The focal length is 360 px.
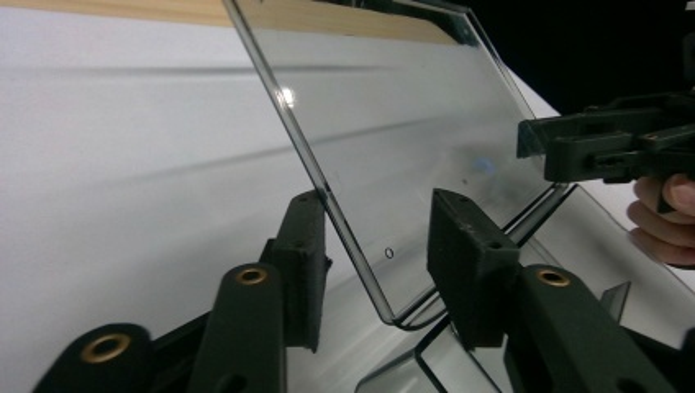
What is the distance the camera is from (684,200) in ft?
0.564

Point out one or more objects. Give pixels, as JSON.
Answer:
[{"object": "raised clear lid", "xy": [392, 154]}]

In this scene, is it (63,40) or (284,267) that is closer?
(284,267)

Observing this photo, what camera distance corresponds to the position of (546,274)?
0.069m

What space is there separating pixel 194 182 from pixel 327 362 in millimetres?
85

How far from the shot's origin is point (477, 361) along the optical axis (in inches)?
5.82

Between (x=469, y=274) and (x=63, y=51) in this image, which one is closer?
(x=469, y=274)

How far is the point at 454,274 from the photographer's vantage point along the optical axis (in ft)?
0.270

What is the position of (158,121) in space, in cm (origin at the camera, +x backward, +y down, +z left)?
(-15.3, -3.2, 8.1)

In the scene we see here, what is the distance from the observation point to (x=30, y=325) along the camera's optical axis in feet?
0.301

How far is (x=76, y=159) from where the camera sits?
12.5 centimetres

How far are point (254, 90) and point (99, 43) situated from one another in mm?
74

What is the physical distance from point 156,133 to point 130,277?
2.59 inches

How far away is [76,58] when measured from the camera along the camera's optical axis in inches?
6.06

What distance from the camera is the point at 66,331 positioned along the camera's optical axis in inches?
3.71

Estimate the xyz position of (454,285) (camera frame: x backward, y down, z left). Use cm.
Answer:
(-8.2, 2.1, -2.5)

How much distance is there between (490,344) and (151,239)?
10.8 cm

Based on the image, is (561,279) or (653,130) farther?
(653,130)
